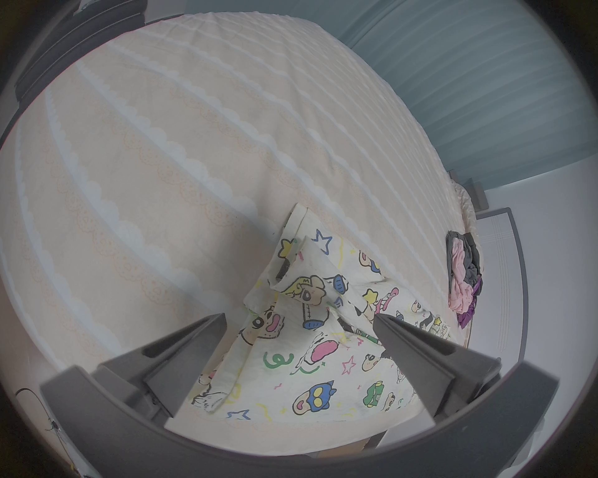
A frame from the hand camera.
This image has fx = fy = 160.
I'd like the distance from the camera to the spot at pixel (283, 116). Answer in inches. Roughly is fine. Looks like 7in.
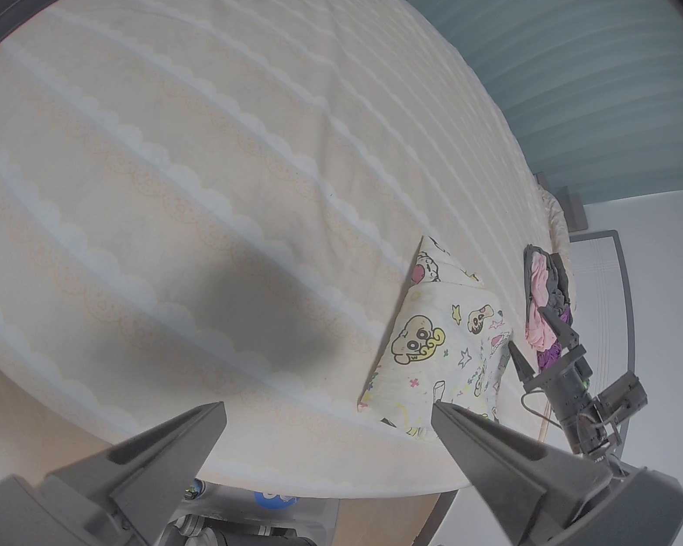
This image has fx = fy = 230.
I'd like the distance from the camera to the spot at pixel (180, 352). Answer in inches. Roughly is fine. Looks like 4in.
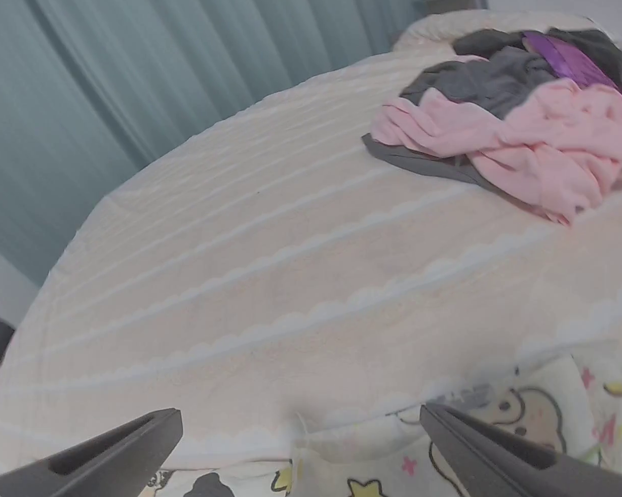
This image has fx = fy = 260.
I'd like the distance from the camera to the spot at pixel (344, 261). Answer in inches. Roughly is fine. Looks like 8in.
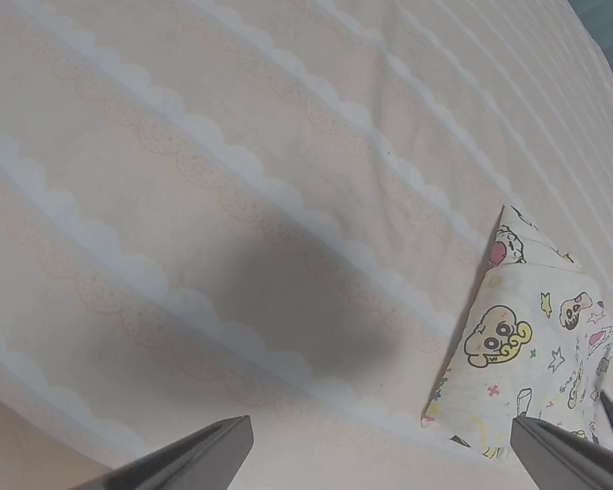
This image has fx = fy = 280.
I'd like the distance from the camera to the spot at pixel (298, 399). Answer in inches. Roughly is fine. Looks like 6in.
